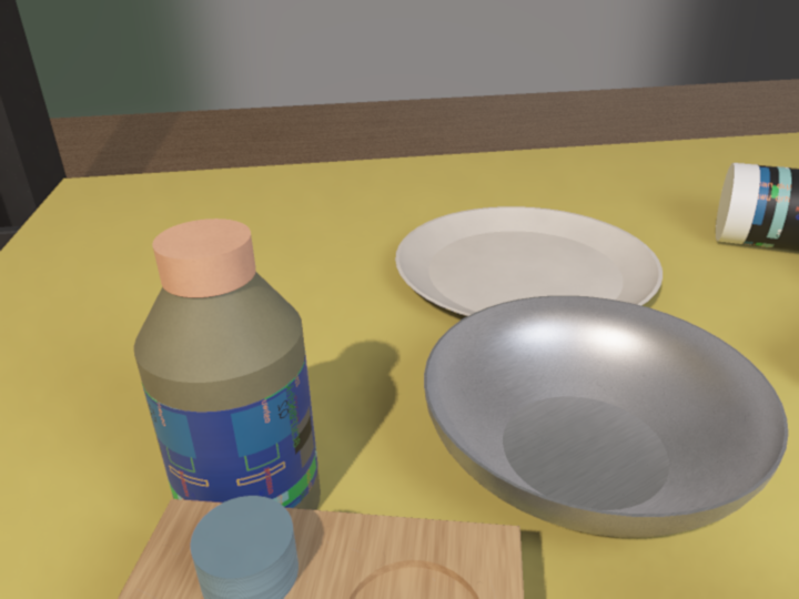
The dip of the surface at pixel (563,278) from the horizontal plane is 0°.
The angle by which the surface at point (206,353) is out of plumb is 33°.
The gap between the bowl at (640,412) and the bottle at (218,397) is 0.04 m.
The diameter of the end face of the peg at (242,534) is 0.03 m.
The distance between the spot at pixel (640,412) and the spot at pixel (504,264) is 0.16 m.
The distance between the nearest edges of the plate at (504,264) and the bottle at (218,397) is 0.12 m.
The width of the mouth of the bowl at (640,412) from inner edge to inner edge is 0.14 m.
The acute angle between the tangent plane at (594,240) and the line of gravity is 65°.
